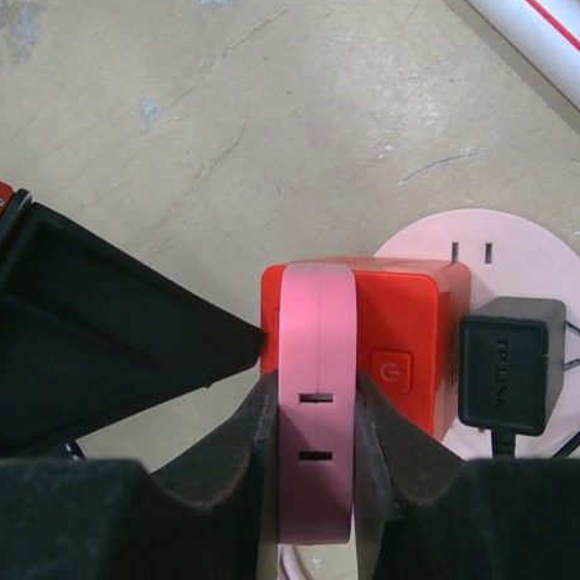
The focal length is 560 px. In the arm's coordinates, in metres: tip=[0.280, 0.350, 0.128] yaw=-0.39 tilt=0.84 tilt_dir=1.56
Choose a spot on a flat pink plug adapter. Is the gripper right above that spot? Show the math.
Flat pink plug adapter: at (315, 350)
Where the gripper would land: (417, 325)
Gap right in the image ≈ 0.013 m (measured parallel to the ground, though from here the point appears left of the landing spot)
Gap up in the image ≈ 0.013 m (measured parallel to the ground, though from here the point appears below the landing spot)
Image right, in the arm's axes = (cos(yaw), sin(yaw)) = (cos(-0.39), sin(-0.39)) = (0.925, -0.380)
Image up, in the arm's axes = (-sin(yaw), cos(yaw)) = (0.380, 0.925)
Move = gap right × image right + gap up × image up = 0.013 × (0.925, -0.380) + 0.013 × (0.380, 0.925) = (0.017, 0.007) m
New position = tip + move = (0.280, 0.350) + (0.017, 0.007) = (0.297, 0.357) m
Distance to move = √(0.017² + 0.007²) = 0.018 m
Lined up (within 0.02 m)? 0.018 < 0.02, so yes
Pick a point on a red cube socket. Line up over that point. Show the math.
Red cube socket: at (403, 336)
Where the gripper would land: (417, 325)
Gap right in the image ≈ 0.020 m (measured parallel to the ground, though from here the point appears left of the landing spot)
Gap up in the image ≈ 0.010 m
Image right, in the arm's axes = (cos(yaw), sin(yaw)) = (cos(-0.39), sin(-0.39)) = (0.925, -0.380)
Image up, in the arm's axes = (-sin(yaw), cos(yaw)) = (0.380, 0.925)
Move = gap right × image right + gap up × image up = 0.020 × (0.925, -0.380) + 0.010 × (0.380, 0.925) = (0.022, 0.002) m
New position = tip + move = (0.280, 0.350) + (0.022, 0.002) = (0.302, 0.352) m
Distance to move = √(0.022² + 0.002²) = 0.022 m
Lined up to begin with (within 0.02 m)? 0.022 ≥ 0.02, so no
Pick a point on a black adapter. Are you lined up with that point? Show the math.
Black adapter: at (508, 369)
Where the gripper would land: (417, 325)
Gap right in the image ≈ 0.046 m
Gap up in the image ≈ -0.001 m
Image right, in the arm's axes = (cos(yaw), sin(yaw)) = (cos(-0.39), sin(-0.39)) = (0.925, -0.380)
Image up, in the arm's axes = (-sin(yaw), cos(yaw)) = (0.380, 0.925)
Move = gap right × image right + gap up × image up = 0.046 × (0.925, -0.380) + (-0.001) × (0.380, 0.925) = (0.042, -0.018) m
New position = tip + move = (0.280, 0.350) + (0.042, -0.018) = (0.322, 0.332) m
Distance to move = √(0.042² + (-0.018)²) = 0.046 m
Lined up (within 0.02 m)? 0.046 ≥ 0.02, so no
